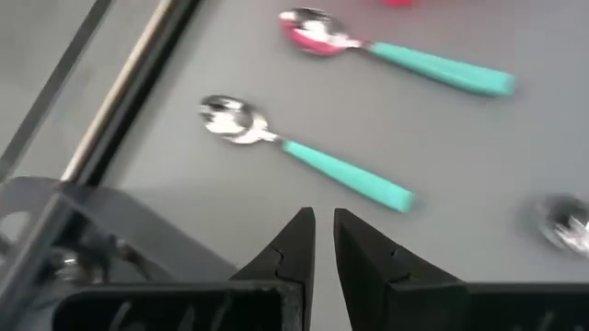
Prompt: After rotating the image 180 degrees, would the teal spoon at (232, 119) be shown higher than the teal-handled spoon at (314, 30)?
Response: yes

Prompt: To crop this photo so the teal spoon at (232, 119) is cut out but the thin handle at (373, 187) stays in, which side should be trimmed: right or left?
Response: left

Prompt: Which way, right or left, should the view swing so the shot moves off the thin handle at (373, 187) and onto the teal spoon at (232, 119)?
Response: left

